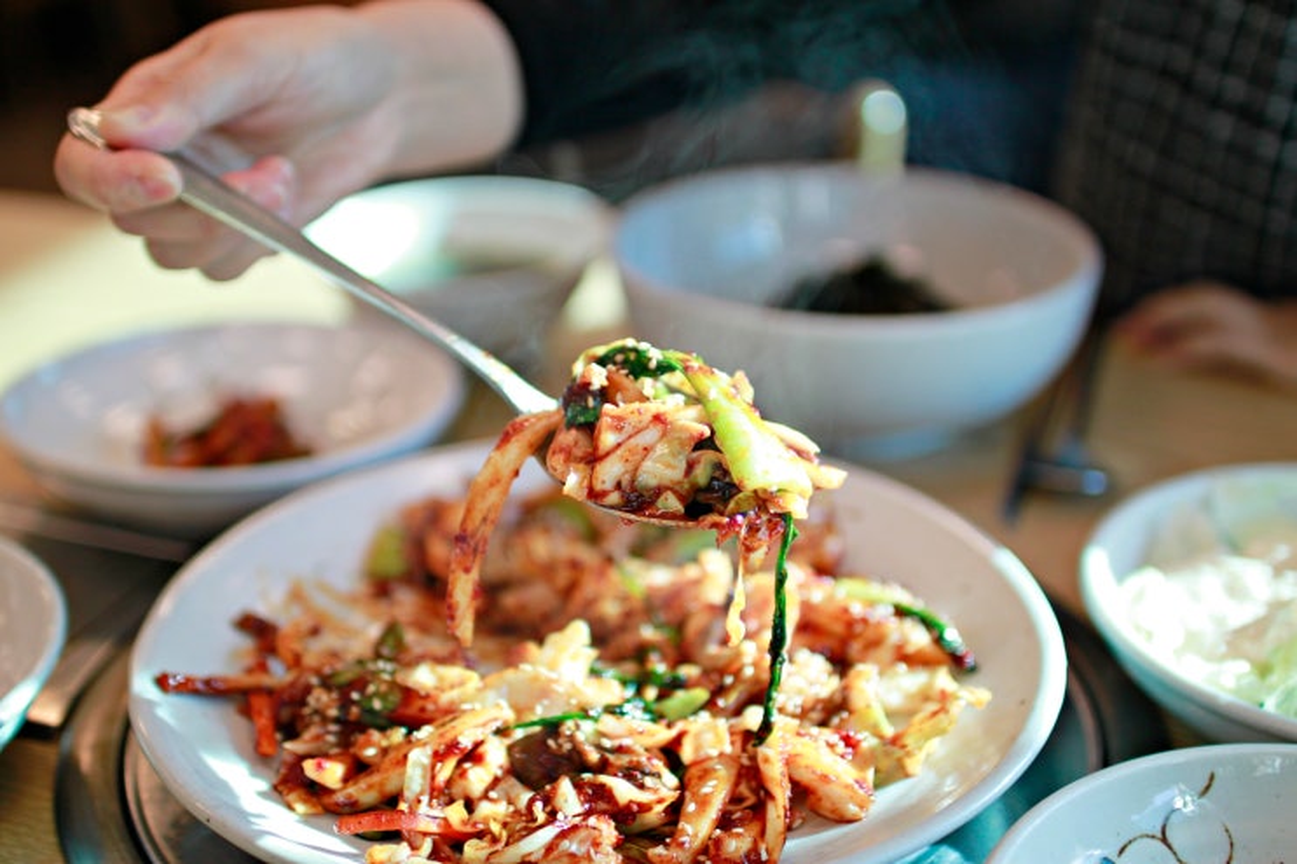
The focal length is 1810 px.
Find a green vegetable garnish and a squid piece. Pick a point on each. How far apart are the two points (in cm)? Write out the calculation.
Green vegetable garnish: pixel (777, 632), depth ≈ 46.1 cm
Squid piece: pixel (489, 514), depth ≈ 47.2 cm
Difference across the image ≈ 8.0 cm
Depth difference = 47.2 − 46.1 = 1.1 cm
Distance = √(difference across the image² + depth difference²) = √(8.0² + 1.1²) = 8.1 cm
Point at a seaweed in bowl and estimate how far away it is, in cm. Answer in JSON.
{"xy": [863, 292], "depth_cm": 66.1}
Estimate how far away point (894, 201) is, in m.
0.73
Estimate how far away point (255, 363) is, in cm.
68.1
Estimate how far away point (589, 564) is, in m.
0.55
